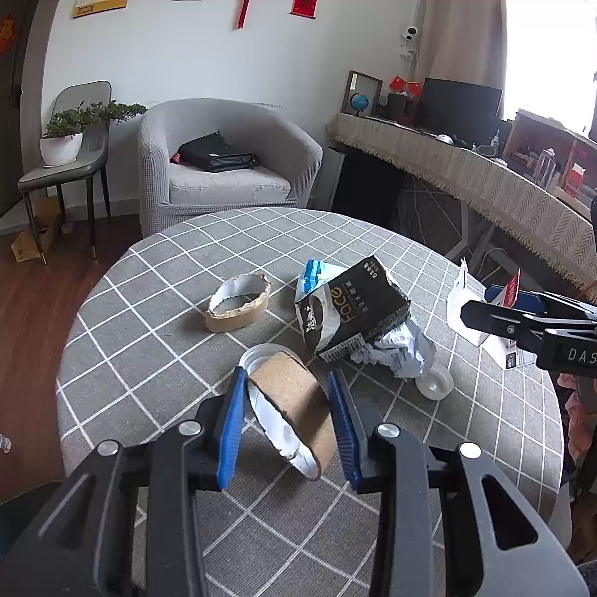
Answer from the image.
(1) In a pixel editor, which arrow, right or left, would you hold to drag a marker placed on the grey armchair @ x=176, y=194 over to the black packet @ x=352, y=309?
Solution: right
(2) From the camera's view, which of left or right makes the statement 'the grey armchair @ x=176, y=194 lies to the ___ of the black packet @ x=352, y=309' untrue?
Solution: right
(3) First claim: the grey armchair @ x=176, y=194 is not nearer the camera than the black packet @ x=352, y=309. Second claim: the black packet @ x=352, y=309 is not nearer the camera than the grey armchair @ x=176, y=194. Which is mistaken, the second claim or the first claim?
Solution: the second claim
